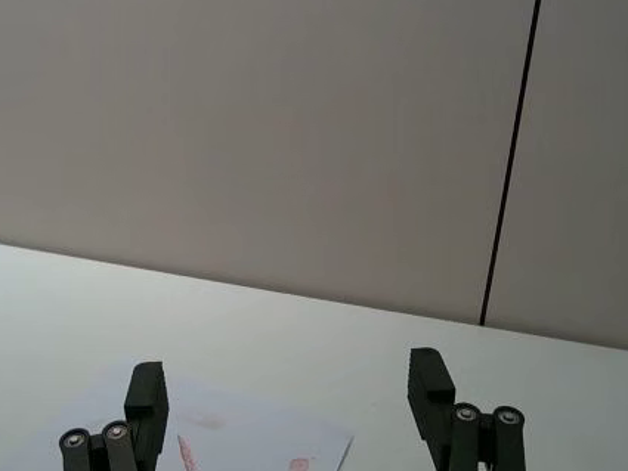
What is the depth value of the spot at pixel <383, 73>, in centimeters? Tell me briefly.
The distance between the lens and the spot at pixel <383, 73> is 48.8cm.
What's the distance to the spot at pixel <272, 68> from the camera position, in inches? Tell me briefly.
The distance between the lens and the spot at pixel <272, 68> is 20.1in.
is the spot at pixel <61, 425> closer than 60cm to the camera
Yes.
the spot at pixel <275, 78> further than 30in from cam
No.
